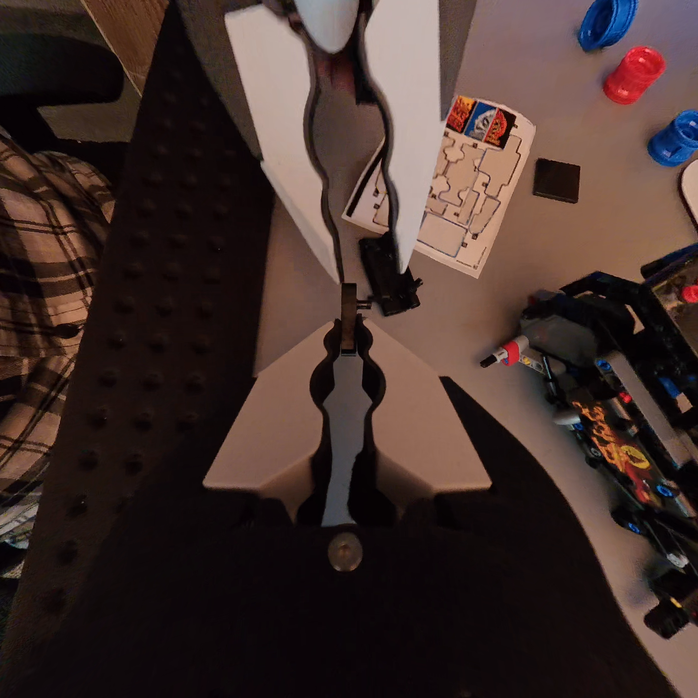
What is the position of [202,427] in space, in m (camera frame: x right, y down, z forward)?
(-0.038, 0.021, 0.077)

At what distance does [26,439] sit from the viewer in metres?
0.184

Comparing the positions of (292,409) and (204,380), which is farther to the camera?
(204,380)

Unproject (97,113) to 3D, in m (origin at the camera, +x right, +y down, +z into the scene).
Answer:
(-0.956, -0.895, 1.114)

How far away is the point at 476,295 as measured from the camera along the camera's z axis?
0.202m

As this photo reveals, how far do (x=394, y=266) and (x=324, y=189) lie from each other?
0.084 m

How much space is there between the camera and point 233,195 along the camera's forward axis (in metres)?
0.192

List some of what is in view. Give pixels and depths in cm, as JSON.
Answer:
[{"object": "black square tile", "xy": [556, 180], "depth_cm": 22.0}, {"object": "thin black beam", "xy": [348, 302], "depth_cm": 15.3}, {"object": "sticker sheet", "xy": [476, 181], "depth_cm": 22.2}, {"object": "black dotted mat", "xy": [170, 302], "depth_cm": 17.5}]

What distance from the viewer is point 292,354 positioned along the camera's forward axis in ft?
0.343

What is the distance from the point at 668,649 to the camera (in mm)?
158

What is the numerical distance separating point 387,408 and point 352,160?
213 millimetres

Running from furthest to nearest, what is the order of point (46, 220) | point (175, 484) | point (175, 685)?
point (46, 220) → point (175, 484) → point (175, 685)

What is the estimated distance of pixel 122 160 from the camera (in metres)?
0.339

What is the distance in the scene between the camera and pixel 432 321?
19.8 cm

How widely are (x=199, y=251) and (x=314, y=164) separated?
0.330ft

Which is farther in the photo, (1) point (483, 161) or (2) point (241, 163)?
(1) point (483, 161)

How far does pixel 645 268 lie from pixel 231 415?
194 millimetres

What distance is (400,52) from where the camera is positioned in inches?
3.99
